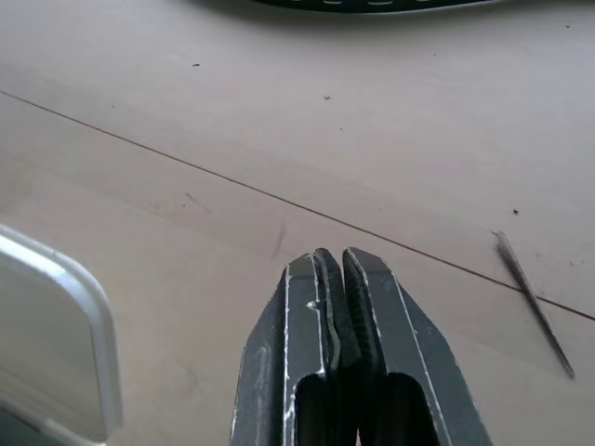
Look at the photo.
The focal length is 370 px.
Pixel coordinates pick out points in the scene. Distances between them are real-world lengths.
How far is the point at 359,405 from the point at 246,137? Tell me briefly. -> approx 16.8cm
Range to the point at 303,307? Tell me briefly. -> 6.9cm.
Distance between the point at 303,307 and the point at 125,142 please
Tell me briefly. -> Close to 18.4cm.
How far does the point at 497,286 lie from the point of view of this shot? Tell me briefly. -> It's roughly 16.1cm from the lens.
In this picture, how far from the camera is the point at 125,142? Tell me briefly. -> Roughly 21.1cm from the viewpoint.
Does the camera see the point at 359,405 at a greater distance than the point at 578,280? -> no
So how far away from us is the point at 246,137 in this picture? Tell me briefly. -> 20.6cm or so.
